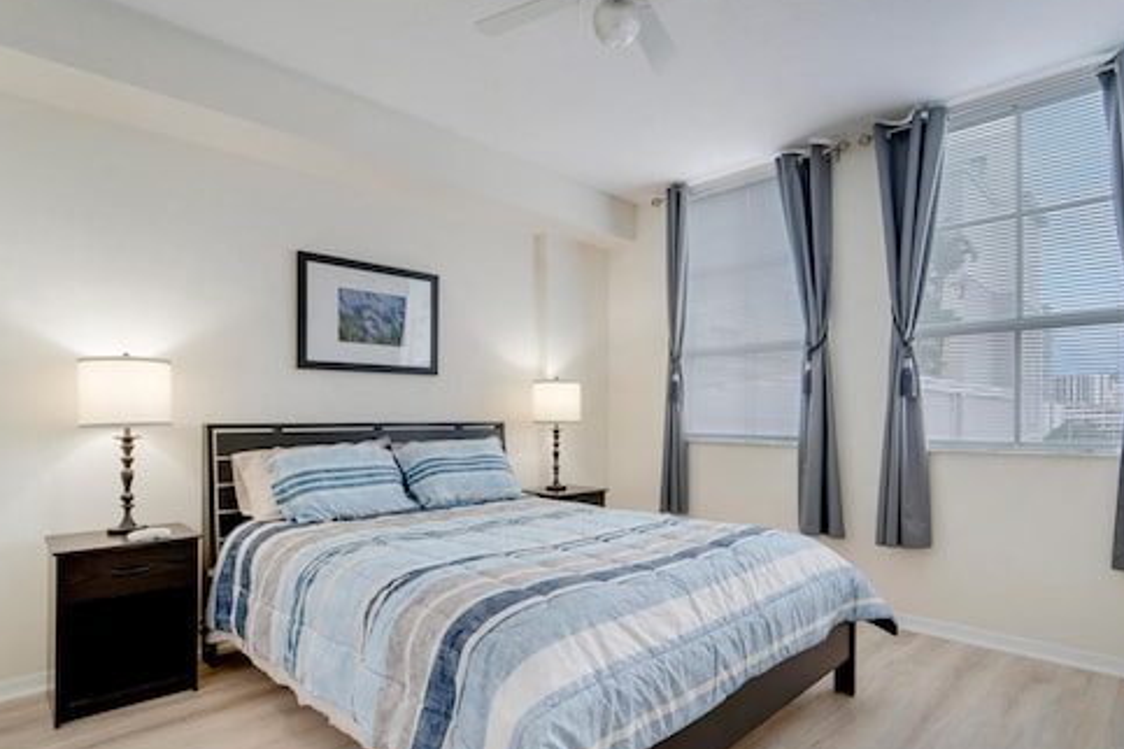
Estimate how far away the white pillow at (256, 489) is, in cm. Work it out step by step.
Edges: (253, 450), (260, 521)
Actual size ~ 34.0 cm
Apparent size = sqrt((260 - 253)**2 + (521 - 450)**2) = 71 px
Focal length ~ 660 px
Distance from the camera = focal length * actual size / apparent size = 660 * 34.0 / 71 = 316.1 cm
